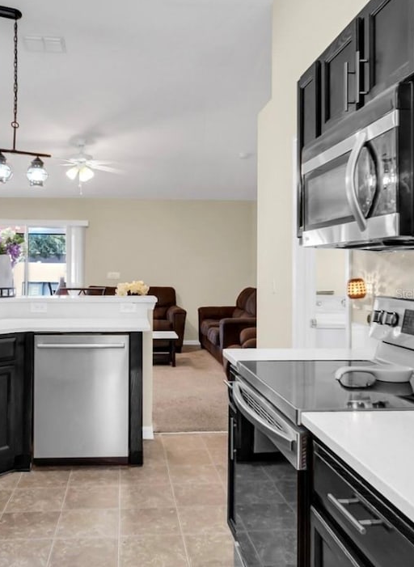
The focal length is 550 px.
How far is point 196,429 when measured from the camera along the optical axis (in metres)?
4.17

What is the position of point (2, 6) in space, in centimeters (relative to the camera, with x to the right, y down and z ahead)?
(-125, -170, 335)

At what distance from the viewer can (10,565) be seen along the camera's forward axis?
2.19 metres

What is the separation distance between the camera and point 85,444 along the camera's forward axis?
11.0 feet

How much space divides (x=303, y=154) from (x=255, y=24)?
2.13 metres

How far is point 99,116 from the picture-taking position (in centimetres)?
542

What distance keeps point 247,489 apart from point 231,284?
756 cm

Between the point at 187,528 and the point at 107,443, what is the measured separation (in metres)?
0.99

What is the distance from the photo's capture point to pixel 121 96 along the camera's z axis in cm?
494

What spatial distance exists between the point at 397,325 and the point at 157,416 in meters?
3.09

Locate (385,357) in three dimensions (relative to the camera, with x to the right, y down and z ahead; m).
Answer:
(0.60, 0.25, 1.85)

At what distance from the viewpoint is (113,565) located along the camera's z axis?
2200 mm

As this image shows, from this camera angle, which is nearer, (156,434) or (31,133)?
(156,434)

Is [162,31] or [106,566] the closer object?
[106,566]

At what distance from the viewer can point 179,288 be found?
9.16 meters

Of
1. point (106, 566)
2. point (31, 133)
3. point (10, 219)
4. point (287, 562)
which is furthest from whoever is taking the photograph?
point (10, 219)

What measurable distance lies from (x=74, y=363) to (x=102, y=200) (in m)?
6.03

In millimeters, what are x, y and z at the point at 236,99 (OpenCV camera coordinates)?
(273, -1703, 5098)

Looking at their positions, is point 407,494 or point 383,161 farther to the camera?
point 383,161

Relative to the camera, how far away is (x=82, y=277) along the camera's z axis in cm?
895

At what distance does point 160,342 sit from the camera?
706 cm

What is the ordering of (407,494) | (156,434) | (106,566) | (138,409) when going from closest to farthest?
(407,494), (106,566), (138,409), (156,434)

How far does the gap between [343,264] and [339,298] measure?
0.58 feet
